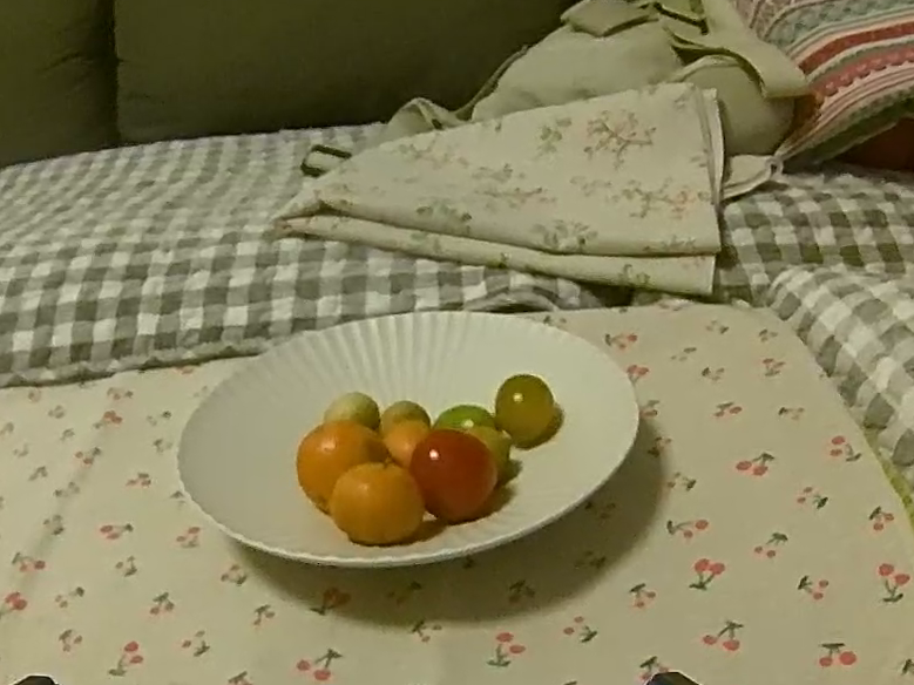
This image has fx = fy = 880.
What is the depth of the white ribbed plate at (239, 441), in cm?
39.7
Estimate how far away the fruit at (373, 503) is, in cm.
35.2
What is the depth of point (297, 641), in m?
0.342
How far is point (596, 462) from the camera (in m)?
0.356
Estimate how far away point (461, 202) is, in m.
0.571
